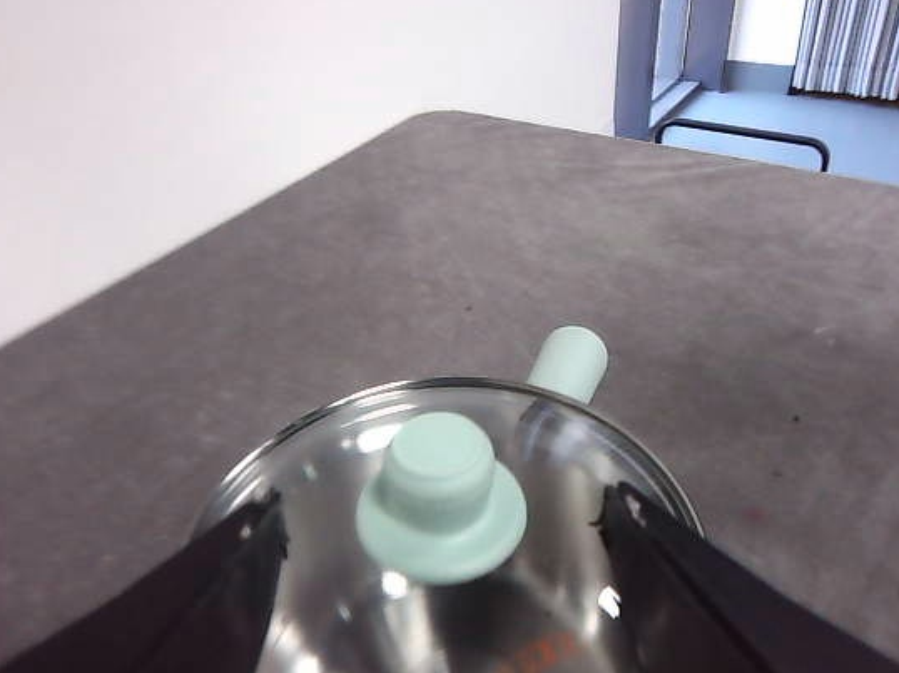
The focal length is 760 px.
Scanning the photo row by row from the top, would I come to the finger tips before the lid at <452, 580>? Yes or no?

Yes.

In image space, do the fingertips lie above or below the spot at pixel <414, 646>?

Above.

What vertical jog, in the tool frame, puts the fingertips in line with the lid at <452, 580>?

Down: 6.5 cm.

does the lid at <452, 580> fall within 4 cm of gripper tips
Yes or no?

No.

